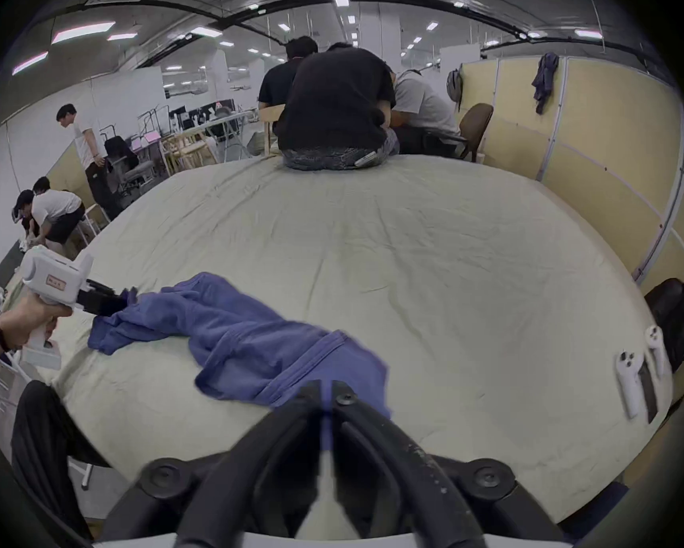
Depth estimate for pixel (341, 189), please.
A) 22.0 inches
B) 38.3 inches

A)

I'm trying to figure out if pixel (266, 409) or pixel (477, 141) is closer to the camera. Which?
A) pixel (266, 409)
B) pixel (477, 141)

A)

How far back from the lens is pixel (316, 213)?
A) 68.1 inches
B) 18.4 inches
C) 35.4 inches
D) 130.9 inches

B)

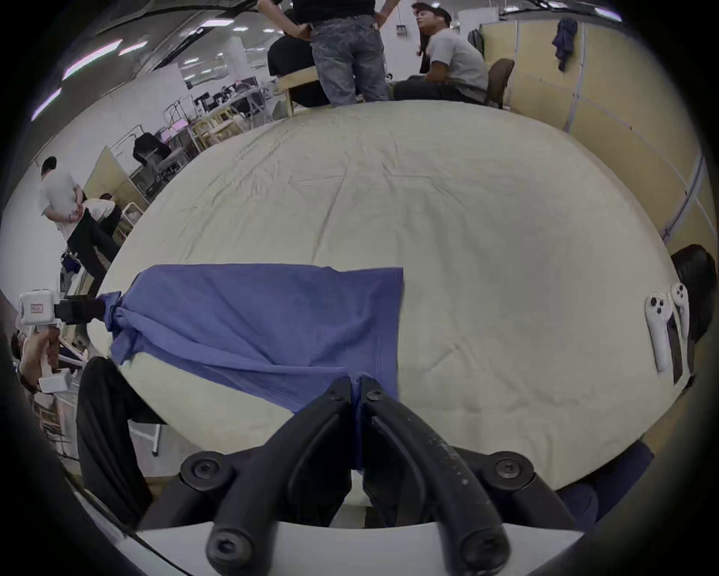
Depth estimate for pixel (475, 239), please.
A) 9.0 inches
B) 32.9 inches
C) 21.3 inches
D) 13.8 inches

A)

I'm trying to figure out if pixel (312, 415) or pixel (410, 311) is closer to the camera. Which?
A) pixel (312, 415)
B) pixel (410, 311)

A)

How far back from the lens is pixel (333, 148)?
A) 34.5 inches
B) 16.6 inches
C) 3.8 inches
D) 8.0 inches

B)

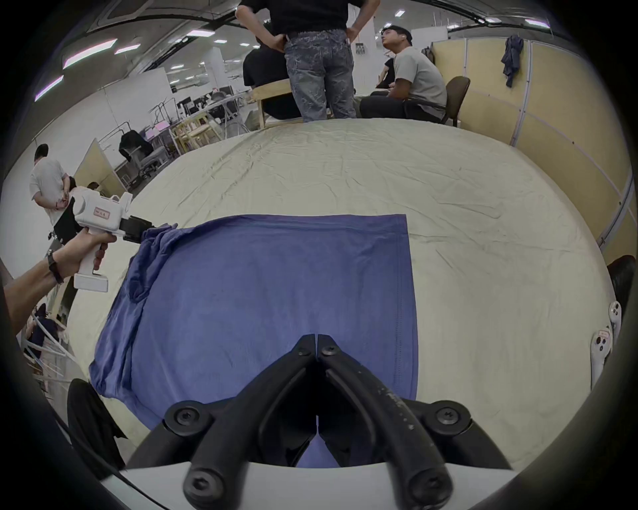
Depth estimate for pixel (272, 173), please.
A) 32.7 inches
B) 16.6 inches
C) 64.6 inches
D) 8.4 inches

B)

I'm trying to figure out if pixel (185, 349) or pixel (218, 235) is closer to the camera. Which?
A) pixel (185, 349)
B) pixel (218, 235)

A)

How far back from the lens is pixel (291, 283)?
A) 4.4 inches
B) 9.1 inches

B)

